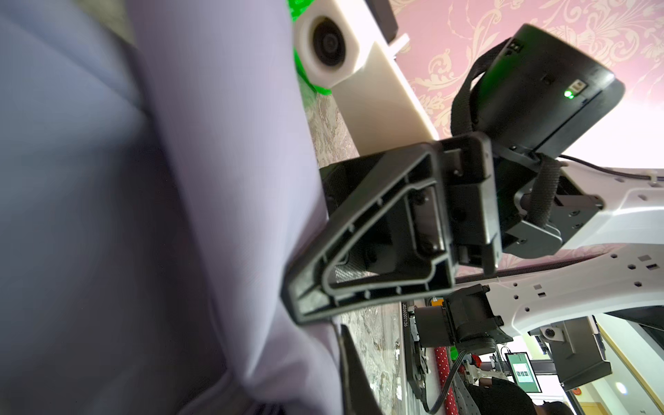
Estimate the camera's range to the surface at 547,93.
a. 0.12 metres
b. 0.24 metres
a
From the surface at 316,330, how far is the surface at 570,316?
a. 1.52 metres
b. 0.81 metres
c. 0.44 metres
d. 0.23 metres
c
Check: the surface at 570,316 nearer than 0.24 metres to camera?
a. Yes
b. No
b
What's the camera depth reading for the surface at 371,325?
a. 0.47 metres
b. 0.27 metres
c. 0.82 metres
b
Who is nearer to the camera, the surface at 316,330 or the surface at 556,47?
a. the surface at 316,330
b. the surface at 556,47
a
